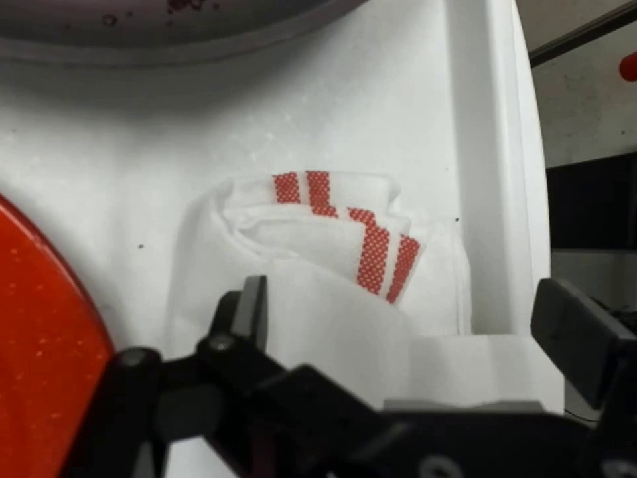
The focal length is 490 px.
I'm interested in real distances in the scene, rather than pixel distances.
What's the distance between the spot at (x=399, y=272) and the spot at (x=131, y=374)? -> roughly 0.11 m
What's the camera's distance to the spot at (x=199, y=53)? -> roughly 0.15 m
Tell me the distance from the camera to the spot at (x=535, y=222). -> roughly 0.26 m
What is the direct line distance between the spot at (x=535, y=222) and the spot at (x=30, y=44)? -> roughly 0.24 m
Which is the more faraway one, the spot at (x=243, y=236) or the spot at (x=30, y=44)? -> the spot at (x=243, y=236)
